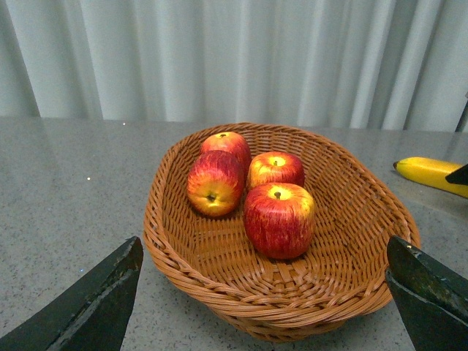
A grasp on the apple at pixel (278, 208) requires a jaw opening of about 6.5 cm.
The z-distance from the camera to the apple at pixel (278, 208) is 25.7 cm.
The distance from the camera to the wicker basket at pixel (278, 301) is 17.7 cm.
